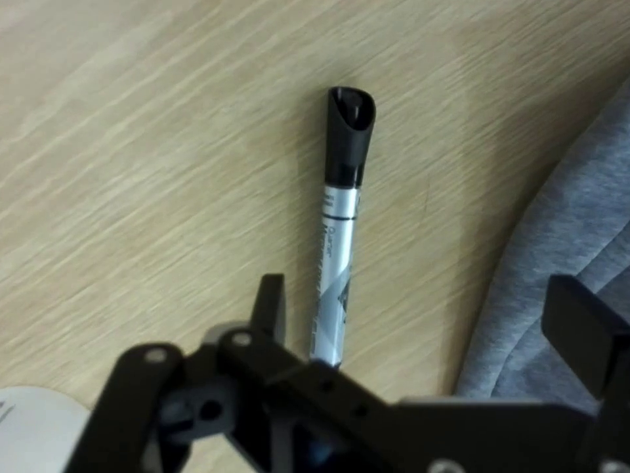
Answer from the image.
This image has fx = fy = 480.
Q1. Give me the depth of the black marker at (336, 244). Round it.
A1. Roughly 21 centimetres from the viewpoint.

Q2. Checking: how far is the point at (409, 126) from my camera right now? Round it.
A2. That's 21 centimetres.

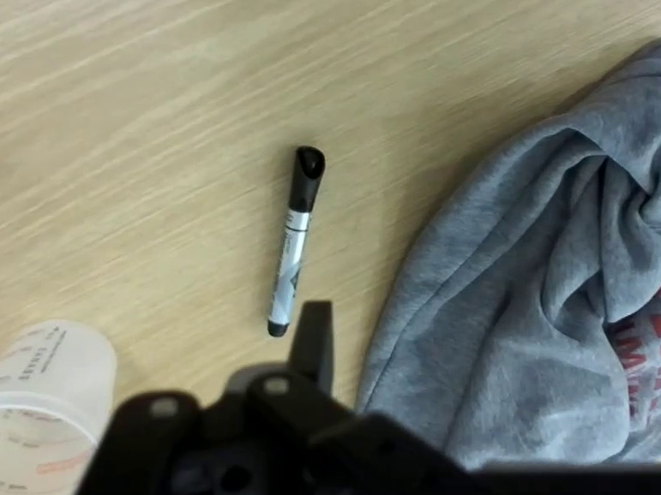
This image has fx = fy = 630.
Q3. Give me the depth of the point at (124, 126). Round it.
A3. Roughly 39 centimetres from the viewpoint.

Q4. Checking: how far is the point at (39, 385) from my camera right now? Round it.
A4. That's 35 centimetres.

